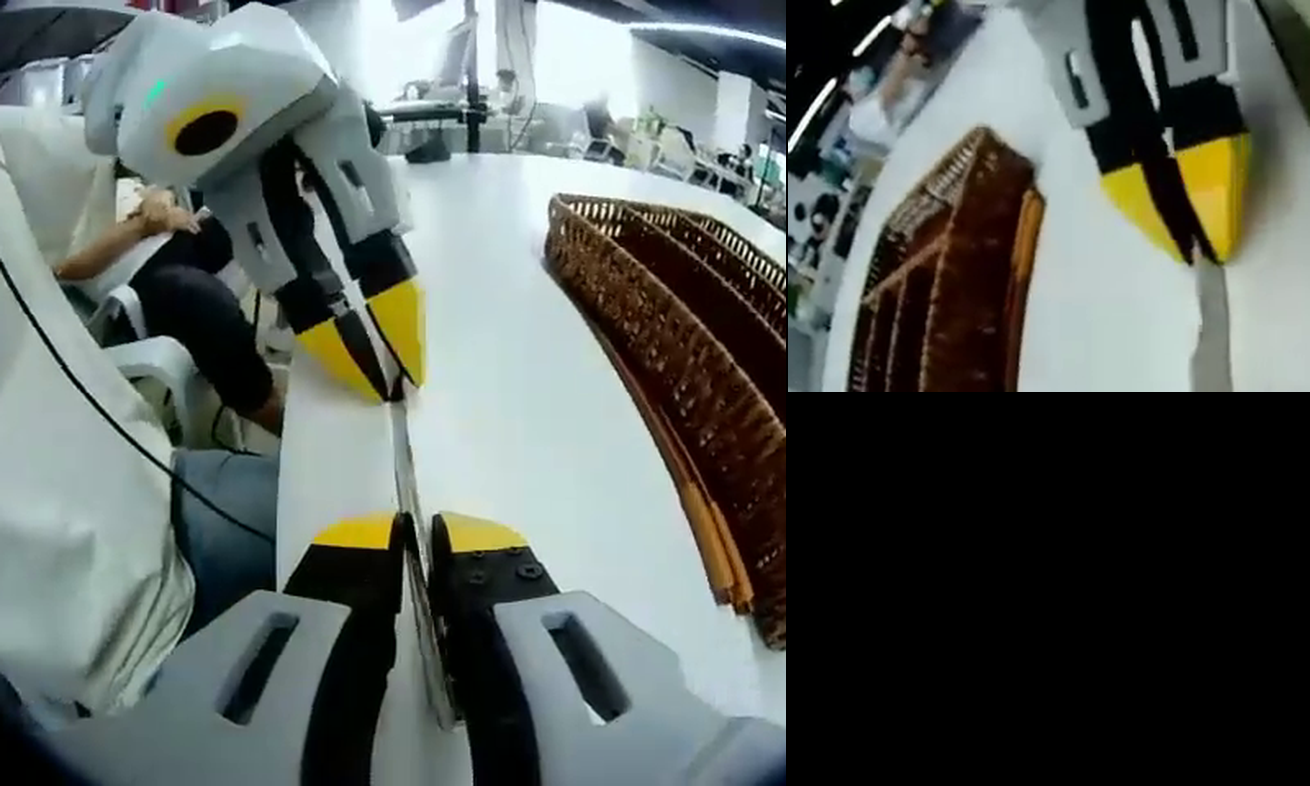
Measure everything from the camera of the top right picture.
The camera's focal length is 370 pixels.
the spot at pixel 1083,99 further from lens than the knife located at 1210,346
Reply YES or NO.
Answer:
YES
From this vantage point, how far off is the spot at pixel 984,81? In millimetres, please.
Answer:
630
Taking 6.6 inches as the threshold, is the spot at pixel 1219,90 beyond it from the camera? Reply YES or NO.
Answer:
NO
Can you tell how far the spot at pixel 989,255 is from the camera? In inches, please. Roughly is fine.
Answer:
9
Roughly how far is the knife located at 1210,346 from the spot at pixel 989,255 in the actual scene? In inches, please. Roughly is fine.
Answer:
6
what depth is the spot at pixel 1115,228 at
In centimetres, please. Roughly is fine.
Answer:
19
